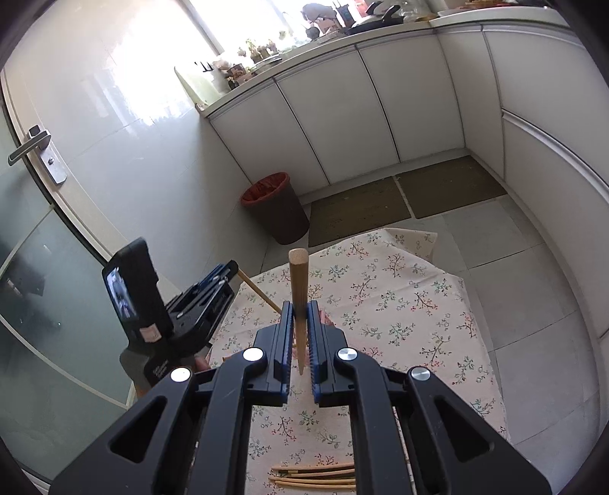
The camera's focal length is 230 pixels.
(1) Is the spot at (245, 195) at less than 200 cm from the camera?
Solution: Yep.
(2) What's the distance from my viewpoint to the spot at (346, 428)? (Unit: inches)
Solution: 12.2 in.
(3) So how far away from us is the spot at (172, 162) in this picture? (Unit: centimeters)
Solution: 75.8 cm.
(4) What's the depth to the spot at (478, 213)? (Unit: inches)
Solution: 29.7 in.
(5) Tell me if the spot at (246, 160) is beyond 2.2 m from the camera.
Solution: Nope.
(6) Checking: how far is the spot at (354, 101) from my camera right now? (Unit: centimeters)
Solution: 88.9 cm.
